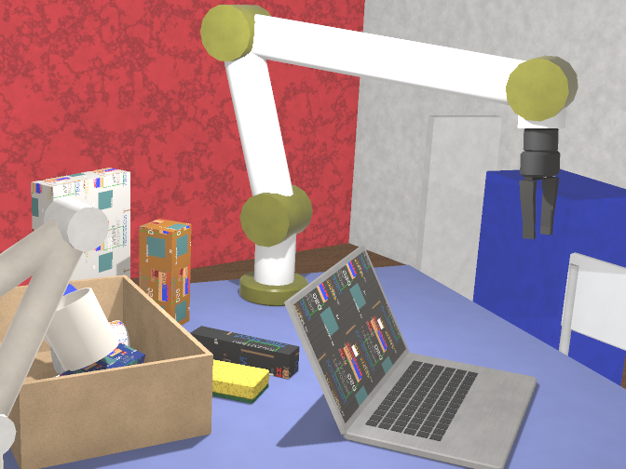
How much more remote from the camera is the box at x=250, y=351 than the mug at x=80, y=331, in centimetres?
21
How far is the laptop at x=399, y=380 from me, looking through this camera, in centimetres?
148
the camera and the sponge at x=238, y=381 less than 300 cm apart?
yes
